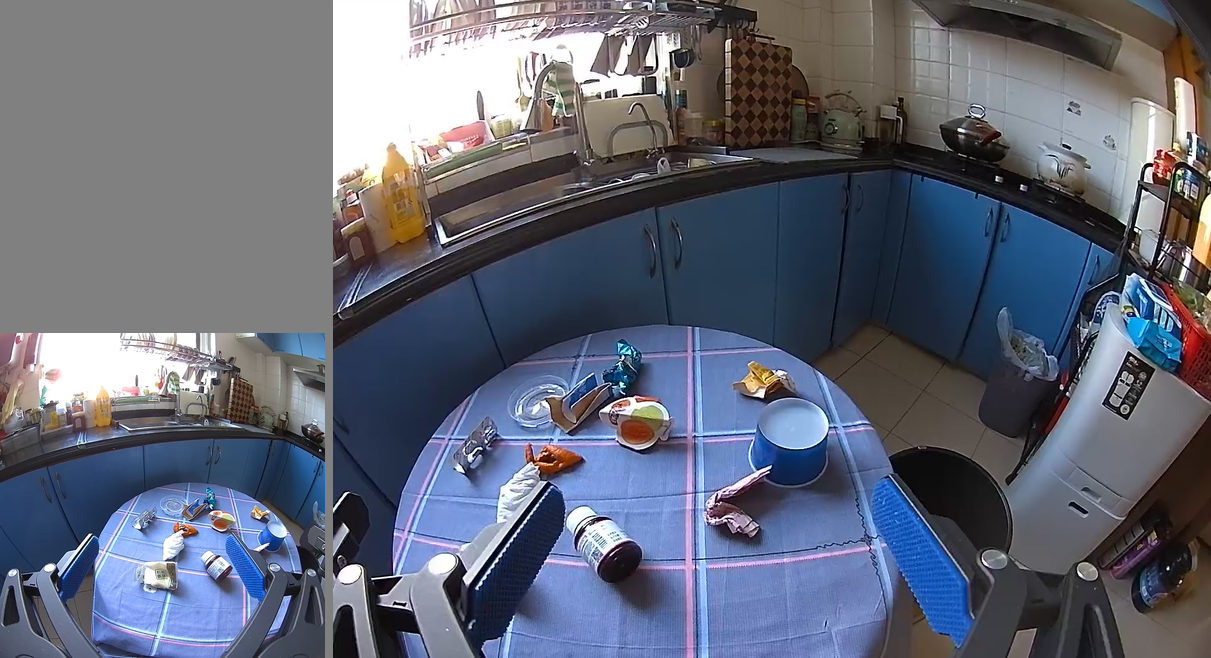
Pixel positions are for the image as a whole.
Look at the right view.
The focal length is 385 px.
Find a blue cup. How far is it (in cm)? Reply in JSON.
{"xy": [791, 441], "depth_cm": 35.2}
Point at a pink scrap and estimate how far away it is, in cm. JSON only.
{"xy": [718, 513], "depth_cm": 33.4}
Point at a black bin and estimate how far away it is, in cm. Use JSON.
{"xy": [950, 498], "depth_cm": 48.8}
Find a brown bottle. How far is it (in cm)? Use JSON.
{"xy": [604, 543], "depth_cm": 28.0}
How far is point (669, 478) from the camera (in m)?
0.383
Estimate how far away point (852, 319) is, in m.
1.543
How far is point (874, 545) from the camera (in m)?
0.309
